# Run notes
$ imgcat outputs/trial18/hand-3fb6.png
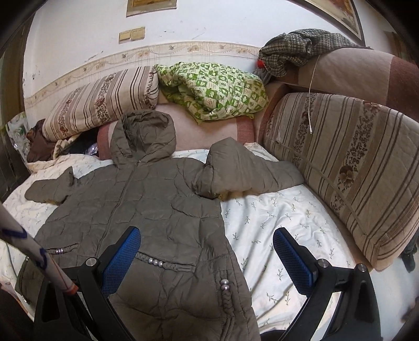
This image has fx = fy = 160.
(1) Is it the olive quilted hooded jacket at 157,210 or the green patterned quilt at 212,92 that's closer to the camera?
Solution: The olive quilted hooded jacket.
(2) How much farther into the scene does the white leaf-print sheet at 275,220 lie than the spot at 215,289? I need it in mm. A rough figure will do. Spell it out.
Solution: One hundred seventy-six millimetres.
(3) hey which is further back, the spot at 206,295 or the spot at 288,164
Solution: The spot at 288,164.
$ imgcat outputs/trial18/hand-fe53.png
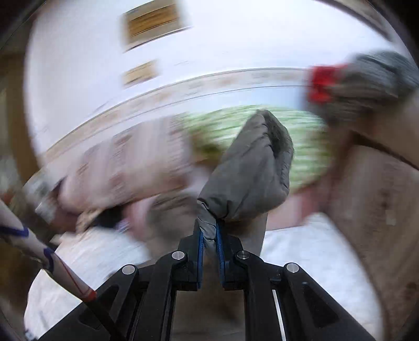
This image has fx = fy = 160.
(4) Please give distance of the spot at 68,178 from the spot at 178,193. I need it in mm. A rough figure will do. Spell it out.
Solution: Seven hundred forty-four millimetres.
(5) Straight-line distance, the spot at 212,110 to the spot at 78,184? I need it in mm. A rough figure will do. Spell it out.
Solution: Seven hundred seventy-six millimetres.
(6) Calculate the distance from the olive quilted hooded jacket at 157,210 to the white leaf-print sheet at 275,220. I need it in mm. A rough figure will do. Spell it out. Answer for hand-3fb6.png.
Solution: Two hundred ninety-five millimetres.
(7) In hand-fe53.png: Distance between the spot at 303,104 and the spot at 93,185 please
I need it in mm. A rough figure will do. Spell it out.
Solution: One thousand one hundred thirteen millimetres.
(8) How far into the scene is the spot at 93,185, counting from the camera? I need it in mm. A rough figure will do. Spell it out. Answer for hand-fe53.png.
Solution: Six hundred fifteen millimetres.
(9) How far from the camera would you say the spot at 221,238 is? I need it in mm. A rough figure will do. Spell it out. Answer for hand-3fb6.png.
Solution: Two hundred seventy-four millimetres.
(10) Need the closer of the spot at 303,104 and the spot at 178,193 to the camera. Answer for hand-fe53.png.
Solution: The spot at 178,193.
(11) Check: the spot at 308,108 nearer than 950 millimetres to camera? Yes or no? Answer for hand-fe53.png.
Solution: Yes.
